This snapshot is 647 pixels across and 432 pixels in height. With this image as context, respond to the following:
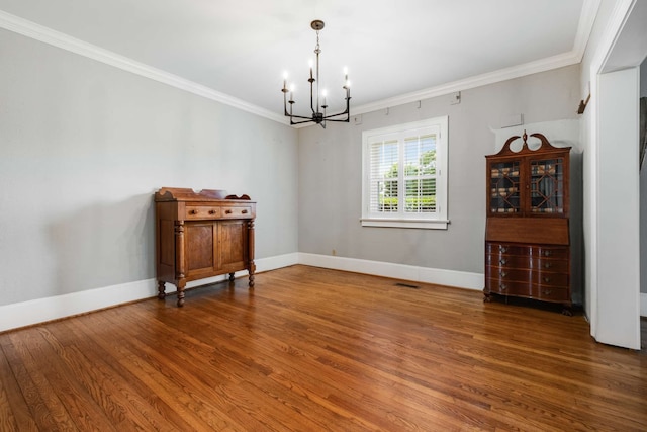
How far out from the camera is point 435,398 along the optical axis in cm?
159

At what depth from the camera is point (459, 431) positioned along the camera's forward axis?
1.35 metres

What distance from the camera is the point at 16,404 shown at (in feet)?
5.09

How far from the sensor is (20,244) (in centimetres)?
258

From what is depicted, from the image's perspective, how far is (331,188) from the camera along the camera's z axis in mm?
5133

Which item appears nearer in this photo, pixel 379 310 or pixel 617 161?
pixel 617 161

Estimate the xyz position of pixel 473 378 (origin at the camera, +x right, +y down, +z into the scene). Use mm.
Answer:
(928, 1006, 1775)

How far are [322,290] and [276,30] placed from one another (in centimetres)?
294

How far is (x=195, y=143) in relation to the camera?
393 centimetres

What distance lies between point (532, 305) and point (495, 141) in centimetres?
198

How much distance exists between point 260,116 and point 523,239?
412cm

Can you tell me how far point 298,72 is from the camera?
3.50 metres

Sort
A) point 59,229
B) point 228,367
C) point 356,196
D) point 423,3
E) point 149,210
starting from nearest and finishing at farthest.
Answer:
point 228,367
point 423,3
point 59,229
point 149,210
point 356,196

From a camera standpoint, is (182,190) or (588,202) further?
(182,190)

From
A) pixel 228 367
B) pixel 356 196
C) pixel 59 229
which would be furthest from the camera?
pixel 356 196

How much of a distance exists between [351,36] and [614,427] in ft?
10.8

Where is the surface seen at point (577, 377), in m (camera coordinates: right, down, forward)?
(1.57, 1.00, 1.77)

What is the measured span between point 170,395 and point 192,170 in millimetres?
2949

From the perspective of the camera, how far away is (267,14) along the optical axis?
8.14 ft

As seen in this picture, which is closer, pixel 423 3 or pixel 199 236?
pixel 423 3

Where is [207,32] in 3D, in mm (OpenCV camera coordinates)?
(-1108, -1751, 2748)

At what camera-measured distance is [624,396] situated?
63.1 inches

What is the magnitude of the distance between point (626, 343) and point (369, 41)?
131 inches
